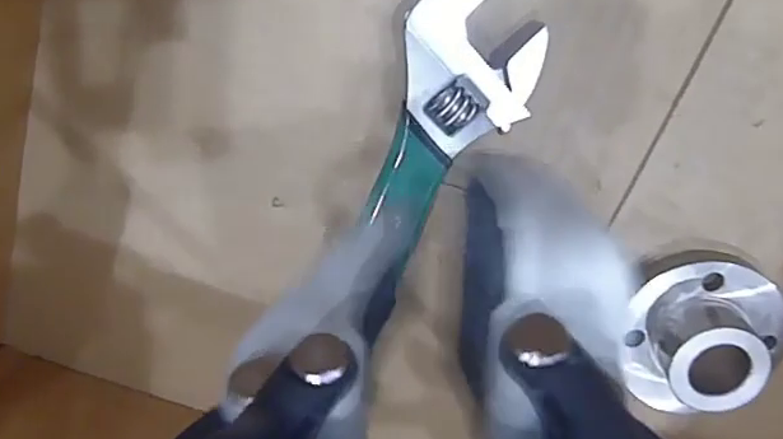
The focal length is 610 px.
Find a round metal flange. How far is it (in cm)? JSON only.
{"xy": [708, 322], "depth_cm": 18.1}
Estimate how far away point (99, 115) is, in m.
0.182
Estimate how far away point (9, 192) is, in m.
0.187
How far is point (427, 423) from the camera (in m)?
0.219
